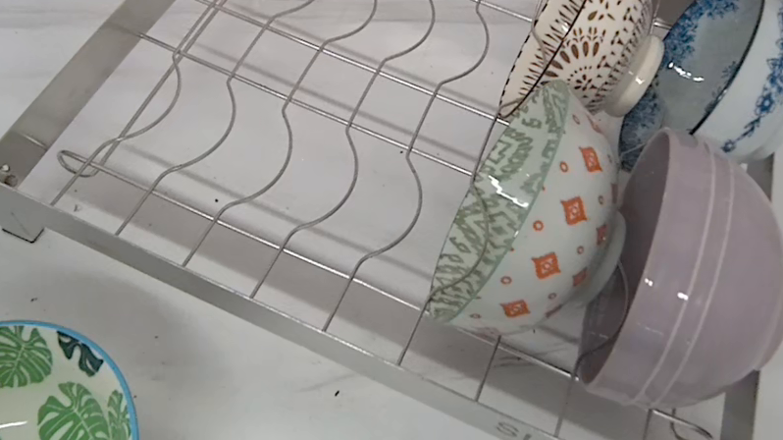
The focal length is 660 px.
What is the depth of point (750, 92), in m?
0.306
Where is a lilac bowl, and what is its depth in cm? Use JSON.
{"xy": [688, 317], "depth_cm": 23.9}
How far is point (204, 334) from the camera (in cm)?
34.7
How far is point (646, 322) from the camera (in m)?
0.241
